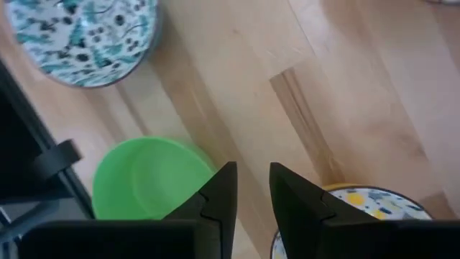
Lining up the fingers on the plain green bowl at (152, 172) means moving them ninety millimetres to the left and sixty-five millimetres down.
The side offset from the fingertips to the patterned bowl at (85, 38) works out to one hundred forty-two millimetres to the left.
To be level with the plain green bowl at (152, 172), the gripper must still advance one hundred nine millimetres.
